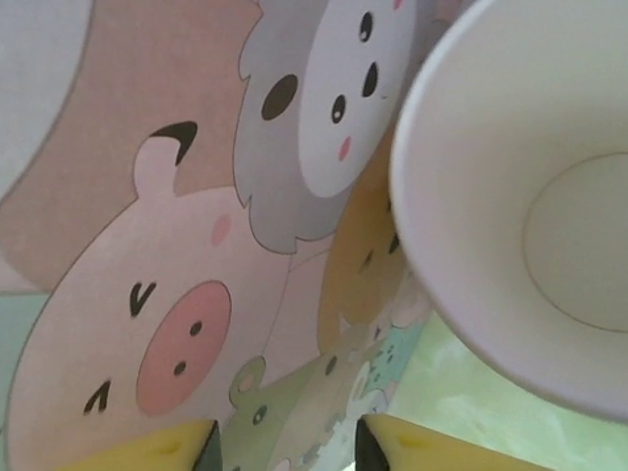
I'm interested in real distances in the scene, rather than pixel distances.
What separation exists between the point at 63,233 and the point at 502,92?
100mm

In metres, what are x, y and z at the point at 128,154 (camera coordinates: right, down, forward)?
(-0.025, -0.011, 0.067)

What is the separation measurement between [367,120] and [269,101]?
35 millimetres

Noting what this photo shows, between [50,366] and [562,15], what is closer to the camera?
[50,366]

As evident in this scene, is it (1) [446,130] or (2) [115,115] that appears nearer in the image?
(2) [115,115]

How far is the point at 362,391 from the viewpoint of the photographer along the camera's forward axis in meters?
0.191

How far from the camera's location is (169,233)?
0.079 m

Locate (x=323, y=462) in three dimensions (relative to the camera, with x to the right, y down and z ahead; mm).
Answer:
(3, 84, 190)

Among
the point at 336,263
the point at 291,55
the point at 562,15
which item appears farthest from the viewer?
the point at 336,263

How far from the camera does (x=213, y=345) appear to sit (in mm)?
101

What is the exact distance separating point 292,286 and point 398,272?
0.062 metres

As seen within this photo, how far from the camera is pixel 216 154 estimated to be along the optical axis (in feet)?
0.266

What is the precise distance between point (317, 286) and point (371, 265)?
2.7 cm

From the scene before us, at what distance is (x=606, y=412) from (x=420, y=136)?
0.195 ft

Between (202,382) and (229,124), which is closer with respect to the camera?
(229,124)

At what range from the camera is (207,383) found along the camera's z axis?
0.343ft

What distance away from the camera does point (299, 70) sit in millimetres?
90

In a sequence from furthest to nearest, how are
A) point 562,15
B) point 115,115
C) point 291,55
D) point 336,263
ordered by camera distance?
1. point 336,263
2. point 562,15
3. point 291,55
4. point 115,115

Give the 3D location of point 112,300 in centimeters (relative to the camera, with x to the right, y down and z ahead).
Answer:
(-3.0, 1.0, 7.5)

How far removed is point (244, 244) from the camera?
96 mm

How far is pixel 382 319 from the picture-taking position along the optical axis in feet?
0.582

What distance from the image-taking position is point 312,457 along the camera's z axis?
0.176 m

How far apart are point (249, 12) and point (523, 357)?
0.075 metres
